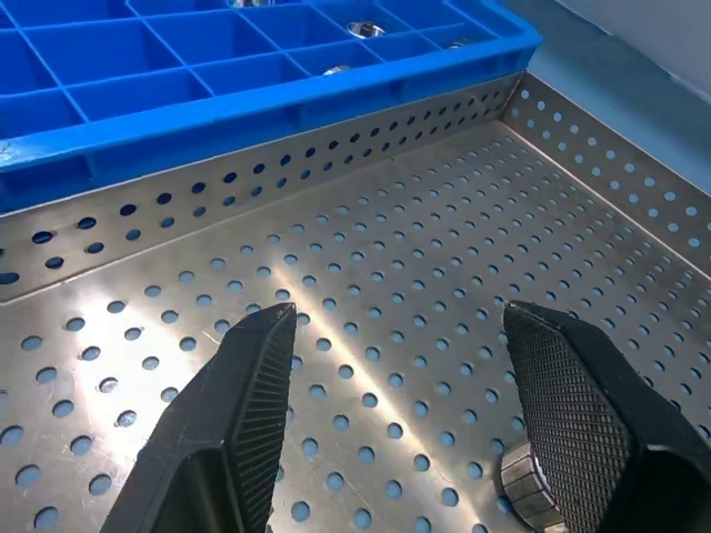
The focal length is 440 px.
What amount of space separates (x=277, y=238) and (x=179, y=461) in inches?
7.36

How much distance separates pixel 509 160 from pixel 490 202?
0.062 m

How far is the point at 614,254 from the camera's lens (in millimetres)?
303

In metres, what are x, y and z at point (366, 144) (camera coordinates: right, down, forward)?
(0.011, -0.075, 0.276)

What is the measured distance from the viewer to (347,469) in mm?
168

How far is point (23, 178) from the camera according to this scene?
155 millimetres

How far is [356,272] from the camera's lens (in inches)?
9.30

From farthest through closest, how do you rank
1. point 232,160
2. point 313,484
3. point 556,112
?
1. point 556,112
2. point 232,160
3. point 313,484

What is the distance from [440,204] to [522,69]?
150 millimetres

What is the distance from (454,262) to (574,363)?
0.193 m

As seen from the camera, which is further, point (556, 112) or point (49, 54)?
point (556, 112)

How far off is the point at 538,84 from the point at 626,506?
356 millimetres

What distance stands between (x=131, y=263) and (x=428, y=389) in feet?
0.488

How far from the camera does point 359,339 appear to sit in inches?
8.26

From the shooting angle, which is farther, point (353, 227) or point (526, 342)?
point (353, 227)

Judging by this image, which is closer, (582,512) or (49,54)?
(582,512)

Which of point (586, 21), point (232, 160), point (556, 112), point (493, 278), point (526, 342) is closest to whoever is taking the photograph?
point (526, 342)

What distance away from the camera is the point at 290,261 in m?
0.232

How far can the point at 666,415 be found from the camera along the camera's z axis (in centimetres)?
6.1

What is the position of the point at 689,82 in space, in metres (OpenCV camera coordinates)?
(0.406, -0.217, 0.522)

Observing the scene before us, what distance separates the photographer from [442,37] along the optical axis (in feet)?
1.092

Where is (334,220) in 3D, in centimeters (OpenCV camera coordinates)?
(-0.8, -2.6, 25.7)

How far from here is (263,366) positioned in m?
0.075
